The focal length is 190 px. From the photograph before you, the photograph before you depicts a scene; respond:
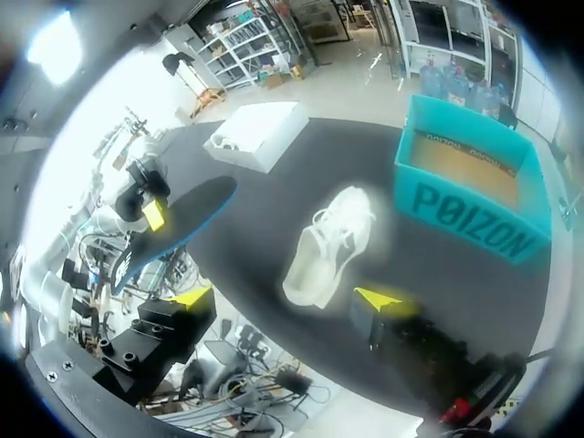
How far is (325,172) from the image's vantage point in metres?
0.535

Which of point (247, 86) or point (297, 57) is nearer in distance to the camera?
point (297, 57)

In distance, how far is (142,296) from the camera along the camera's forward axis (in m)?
1.765

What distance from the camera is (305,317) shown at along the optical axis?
38.6 cm

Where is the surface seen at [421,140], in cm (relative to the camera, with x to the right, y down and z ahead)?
(40.2, -24.1, 43.0)

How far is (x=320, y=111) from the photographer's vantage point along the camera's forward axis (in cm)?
201.6

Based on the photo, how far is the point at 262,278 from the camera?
0.473 meters

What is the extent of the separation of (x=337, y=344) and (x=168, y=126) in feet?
16.201

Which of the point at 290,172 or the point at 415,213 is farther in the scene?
the point at 290,172

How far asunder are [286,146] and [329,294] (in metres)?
0.504

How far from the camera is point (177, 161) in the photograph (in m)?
1.105

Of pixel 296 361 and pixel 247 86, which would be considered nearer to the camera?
pixel 296 361

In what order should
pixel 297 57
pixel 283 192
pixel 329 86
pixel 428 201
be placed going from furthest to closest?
pixel 297 57
pixel 329 86
pixel 283 192
pixel 428 201

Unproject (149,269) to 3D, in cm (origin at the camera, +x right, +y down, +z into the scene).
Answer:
(-140.5, 49.9, 158.1)

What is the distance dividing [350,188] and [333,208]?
75 mm

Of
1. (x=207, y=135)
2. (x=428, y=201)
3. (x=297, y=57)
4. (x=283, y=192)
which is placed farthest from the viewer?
(x=297, y=57)

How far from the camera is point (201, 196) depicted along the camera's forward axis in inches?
9.67

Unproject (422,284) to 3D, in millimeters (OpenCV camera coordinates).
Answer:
(281, 130, 308)

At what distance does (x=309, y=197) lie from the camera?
0.521 m

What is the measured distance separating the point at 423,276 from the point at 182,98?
521.8 cm

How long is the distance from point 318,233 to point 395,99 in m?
2.288

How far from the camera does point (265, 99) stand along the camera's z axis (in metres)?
2.786

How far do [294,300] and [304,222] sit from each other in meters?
0.223
